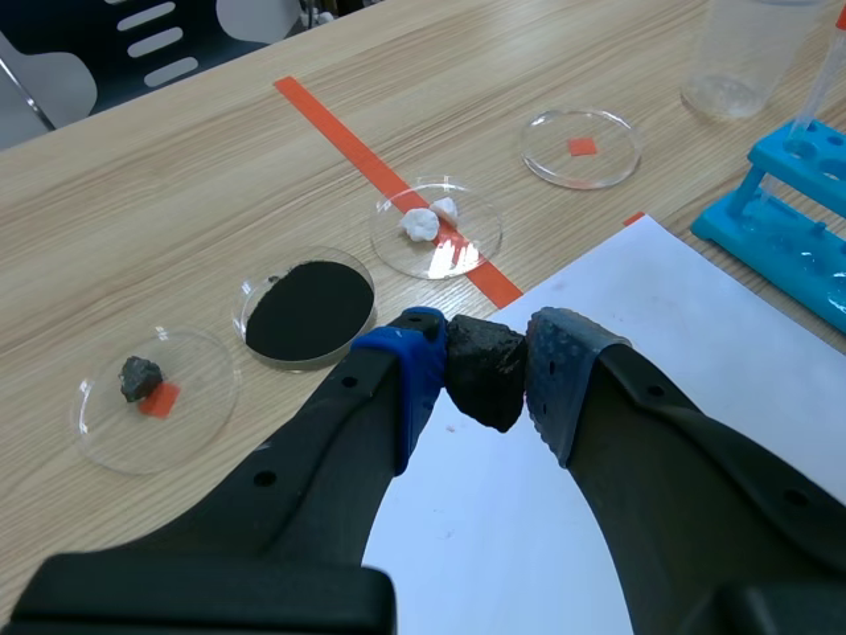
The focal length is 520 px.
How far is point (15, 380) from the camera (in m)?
0.313
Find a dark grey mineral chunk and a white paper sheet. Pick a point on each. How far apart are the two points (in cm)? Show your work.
Dark grey mineral chunk: at (485, 353), depth ~ 13.9 cm
White paper sheet: at (485, 539), depth ~ 25.3 cm
Gap across the image ~ 9.7 cm
Depth gap = 25.3 - 13.9 = 11.4 cm
Straight-line distance = sqrt(gap across the image**2 + depth gap**2) = sqrt(9.7**2 + 11.4**2) = 15.0 cm
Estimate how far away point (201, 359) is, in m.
0.317
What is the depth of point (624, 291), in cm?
33.2
